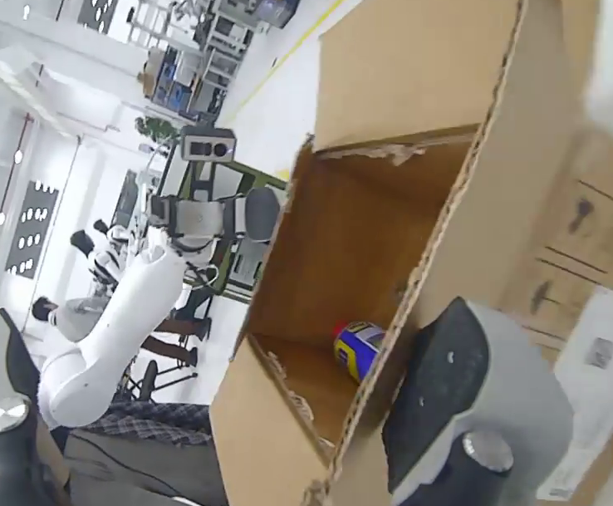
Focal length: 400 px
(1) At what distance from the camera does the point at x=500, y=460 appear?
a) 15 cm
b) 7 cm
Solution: b
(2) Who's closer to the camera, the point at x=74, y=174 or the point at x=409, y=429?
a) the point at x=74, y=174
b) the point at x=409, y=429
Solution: b
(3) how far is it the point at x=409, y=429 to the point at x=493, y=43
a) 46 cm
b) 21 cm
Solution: b
